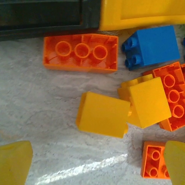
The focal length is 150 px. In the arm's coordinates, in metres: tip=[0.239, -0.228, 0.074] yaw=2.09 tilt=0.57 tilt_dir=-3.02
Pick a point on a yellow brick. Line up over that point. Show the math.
Yellow brick: at (102, 114)
Going straight down, the gripper lands at: (83, 132)
Gap right in the picture: about 0.011 m
Gap up in the picture: about 0.020 m
Picture right, in the arm's axes = (cos(yaw), sin(yaw)) = (cos(2.09), sin(2.09)) = (-0.496, 0.868)
Picture up, in the arm's axes = (-sin(yaw), cos(yaw)) = (-0.868, -0.496)
Move = gap right * picture right + gap up * picture up = 0.011 * (-0.496, 0.868) + 0.020 * (-0.868, -0.496) = (-0.023, 0.000) m
New position = tip + move = (0.239, -0.228) + (-0.023, 0.000) = (0.216, -0.228) m
Length of the move = sqrt((-0.023)^2 + 0.000^2) = 0.023 m
Lined up already (within 0.02 m)? 0.023 >= 0.02, so no
